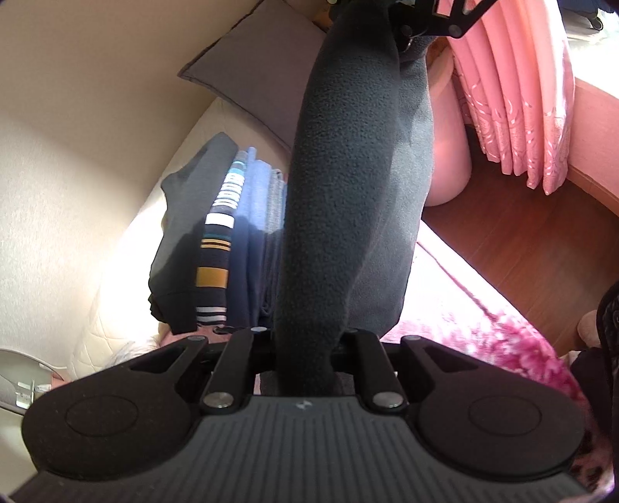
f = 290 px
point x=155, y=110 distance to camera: 64.8cm
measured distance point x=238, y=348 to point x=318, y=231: 4.6cm
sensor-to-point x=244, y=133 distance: 68.4cm
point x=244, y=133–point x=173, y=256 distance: 42.7cm
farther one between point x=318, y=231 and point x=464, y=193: point x=464, y=193
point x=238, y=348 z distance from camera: 9.0cm
